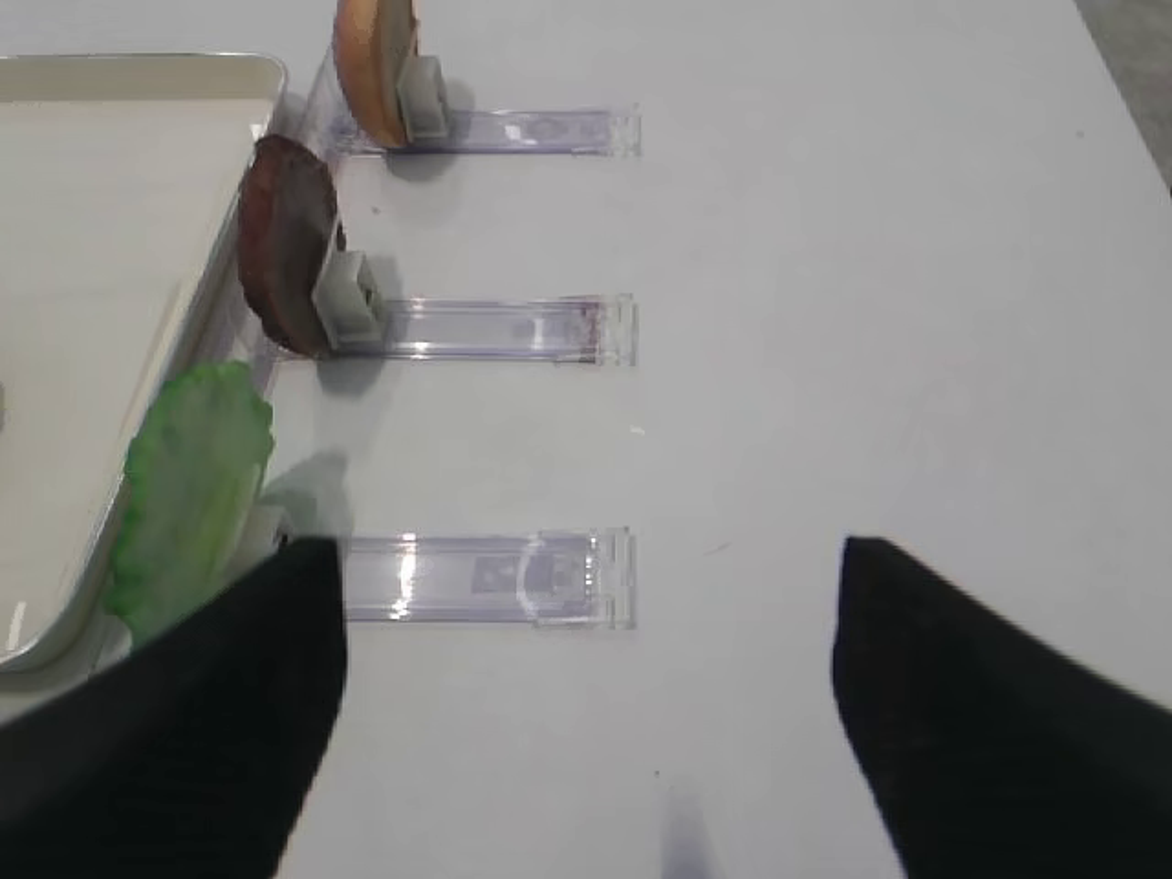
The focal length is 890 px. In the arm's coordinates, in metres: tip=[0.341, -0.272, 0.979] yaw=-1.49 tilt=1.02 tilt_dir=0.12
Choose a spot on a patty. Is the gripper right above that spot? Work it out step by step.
Patty: at (288, 242)
Going straight down, the gripper lands at: (617, 873)
Offset right in the picture ≈ -0.126 m
Offset up in the picture ≈ 0.213 m
Picture right, in the arm's axes = (cos(yaw), sin(yaw)) = (cos(-1.49), sin(-1.49)) = (0.081, -0.997)
Picture up, in the arm's axes = (-sin(yaw), cos(yaw)) = (0.997, 0.081)
Move = offset right * picture right + offset up * picture up = -0.126 * (0.081, -0.997) + 0.213 * (0.997, 0.081) = (0.202, 0.143) m
New position = tip + move = (0.341, -0.272) + (0.202, 0.143) = (0.543, -0.129) m
Distance to move = sqrt(0.202^2 + 0.143^2) = 0.247 m
Lined up (within 0.02 m)? 0.247 >= 0.02, so no
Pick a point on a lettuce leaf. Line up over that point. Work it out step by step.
Lettuce leaf: at (189, 486)
Going straight down, the gripper lands at: (617, 873)
Offset right in the picture ≈ -0.133 m
Offset up in the picture ≈ 0.097 m
Picture right, in the arm's axes = (cos(yaw), sin(yaw)) = (cos(-1.49), sin(-1.49)) = (0.081, -0.997)
Picture up, in the arm's axes = (-sin(yaw), cos(yaw)) = (0.997, 0.081)
Move = offset right * picture right + offset up * picture up = -0.133 * (0.081, -0.997) + 0.097 * (0.997, 0.081) = (0.086, 0.140) m
New position = tip + move = (0.341, -0.272) + (0.086, 0.140) = (0.427, -0.132) m
Distance to move = sqrt(0.086^2 + 0.140^2) = 0.164 m
Lined up already (within 0.02 m)? 0.164 >= 0.02, so no
